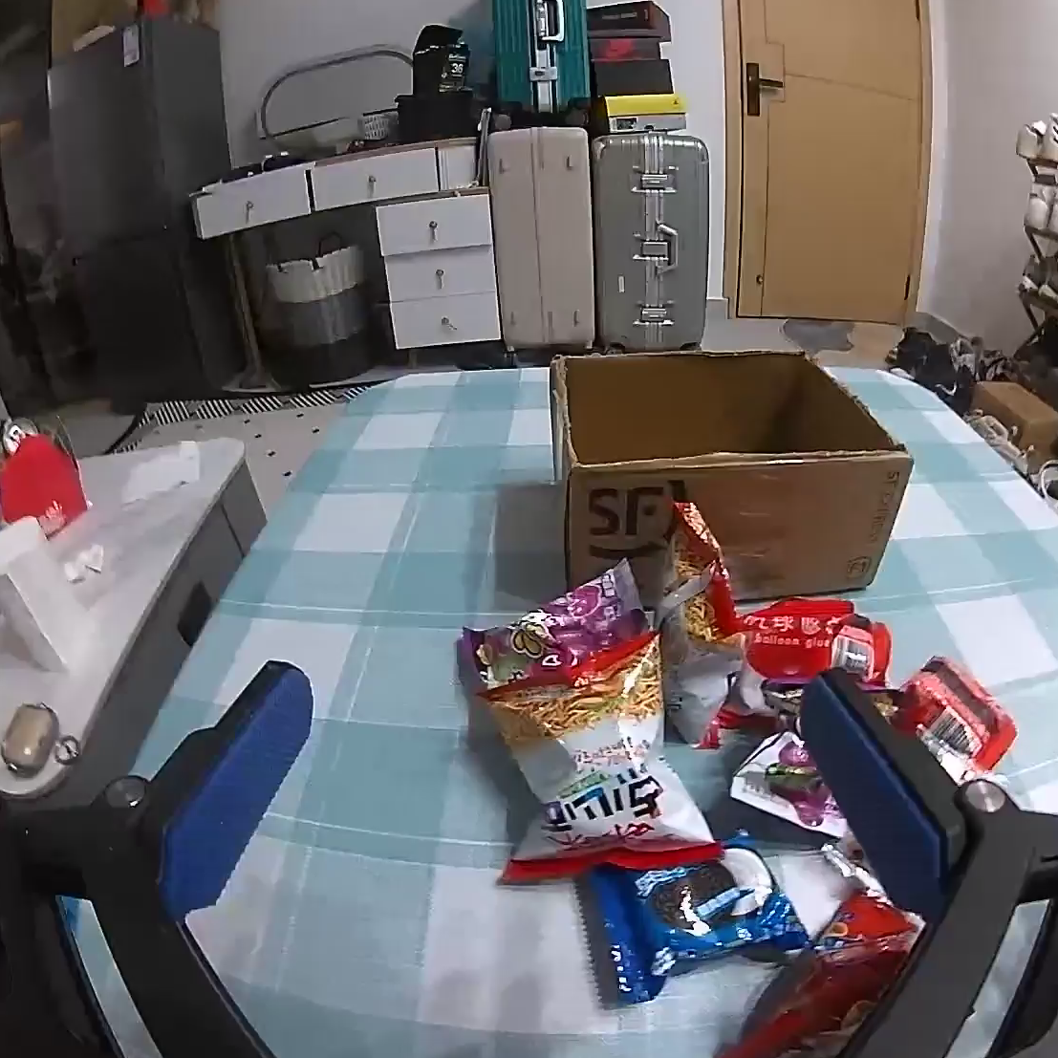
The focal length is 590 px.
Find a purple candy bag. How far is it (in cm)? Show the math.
Pixel: (595, 616)
Endpoints: (467, 669), (639, 595)
Span in pixels = sqrt((639 - 467)^2 + (669 - 595)^2) = 187 px
Physical span ≈ 12.8 cm
Depth = focal length * physical span / span in pixels = 590 * 12.8 / 187 = 40.4 cm
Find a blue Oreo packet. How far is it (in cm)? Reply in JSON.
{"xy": [669, 918], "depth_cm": 22.8}
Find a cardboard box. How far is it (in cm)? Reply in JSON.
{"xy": [797, 479], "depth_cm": 38.1}
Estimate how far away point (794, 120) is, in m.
2.171
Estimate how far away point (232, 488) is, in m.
0.894
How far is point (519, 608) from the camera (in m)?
0.457
